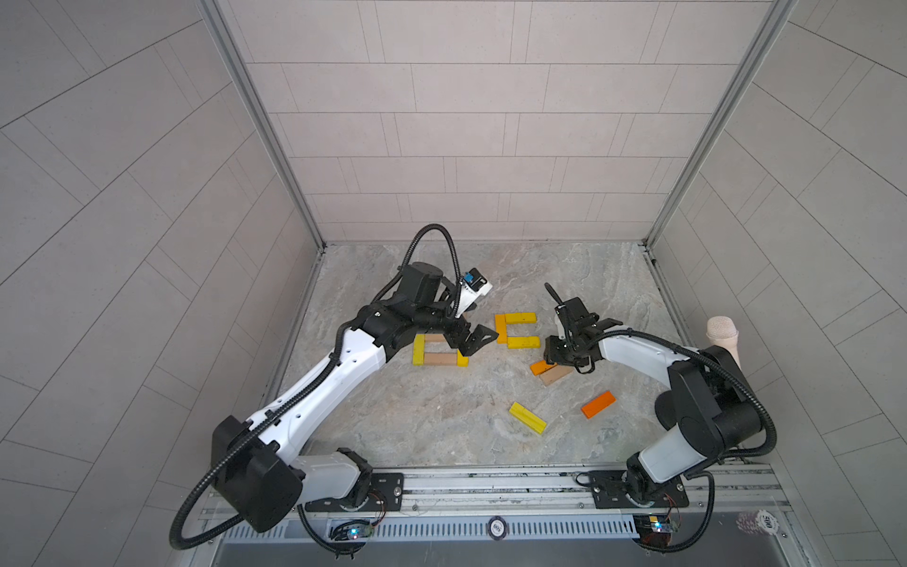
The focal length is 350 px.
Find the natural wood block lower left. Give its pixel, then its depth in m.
(432, 358), 0.943 m
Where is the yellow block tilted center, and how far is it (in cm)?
(536, 423), 81.9 cm
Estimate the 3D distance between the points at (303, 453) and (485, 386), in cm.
45.0
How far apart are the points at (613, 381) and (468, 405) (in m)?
0.39
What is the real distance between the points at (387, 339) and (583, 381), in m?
0.61
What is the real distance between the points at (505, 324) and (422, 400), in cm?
30.9
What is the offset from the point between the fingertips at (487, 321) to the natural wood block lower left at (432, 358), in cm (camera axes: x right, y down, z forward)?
-14.0, 13.2, 21.3
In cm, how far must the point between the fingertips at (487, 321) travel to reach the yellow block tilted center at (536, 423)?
29.4
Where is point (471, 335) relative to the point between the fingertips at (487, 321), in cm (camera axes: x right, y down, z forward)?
-3.3, 1.3, -9.1
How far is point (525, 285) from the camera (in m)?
1.12
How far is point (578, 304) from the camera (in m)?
0.76
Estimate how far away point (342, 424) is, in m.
0.84
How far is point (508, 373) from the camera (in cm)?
92.3
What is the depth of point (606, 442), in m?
0.82
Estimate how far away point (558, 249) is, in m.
1.22
